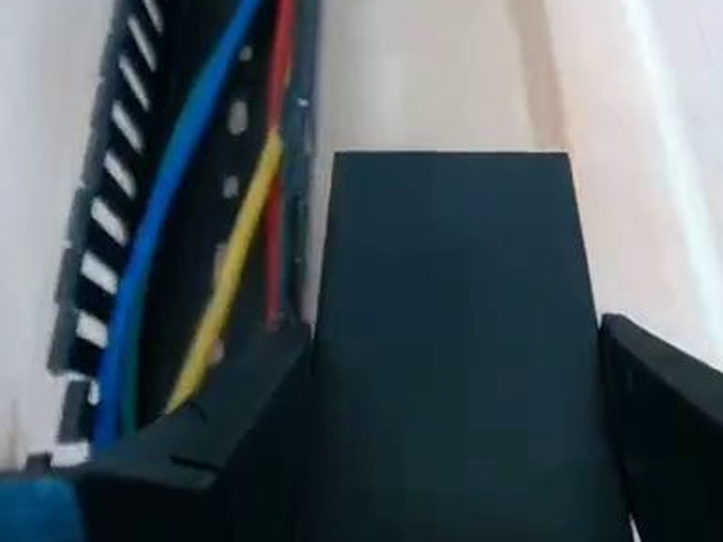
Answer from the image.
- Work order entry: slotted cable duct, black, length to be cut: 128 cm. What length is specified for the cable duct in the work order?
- The work order specifies a length of 128 cm.
- Work out how far the spot located at 454,315 is from the spot at pixel 456,53.
- About 13.5 cm apart.
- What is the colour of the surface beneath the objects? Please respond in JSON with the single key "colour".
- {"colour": "light beige"}
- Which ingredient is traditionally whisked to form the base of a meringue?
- Egg whites.
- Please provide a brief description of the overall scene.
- A dark, smooth, flat-faced object occupies the lower centre of the view, with black gripper parts on either side of it. To the left, a slotted black channel holds several coloured cables. Everything is set against a pale surface with faint streaks, and the image is somewhat blurred.
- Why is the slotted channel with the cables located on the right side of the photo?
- It is on the left side.
- For my depth test, please say which of the spot at pixel 456,53 and the spot at pixel 482,317 is the farther object.
- Probably the spot at pixel 456,53.
- Is the spot located at 454,315 more in the foreground than the spot at pixel 693,492? Reply YES or NO.
- NO.
